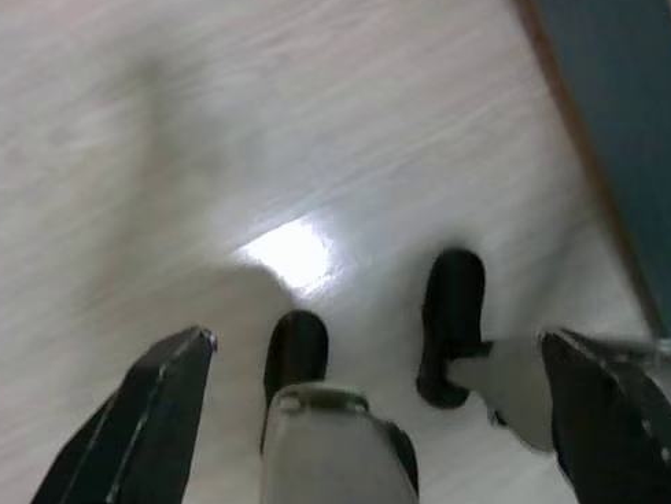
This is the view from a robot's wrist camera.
**Estimate depth: the surface at (102, 105). In centimeters, please.**
~60.2 cm

**Estimate depth: the surface at (358, 124). In centimeters, please.**
~63.2 cm

**Estimate depth: the surface at (277, 381). In centimeters, please.**
~56.2 cm

**Estimate depth: the surface at (419, 372). In centimeters, please.**
~65.1 cm

**Estimate depth: the surface at (446, 414). In centimeters, please.**
~65.8 cm

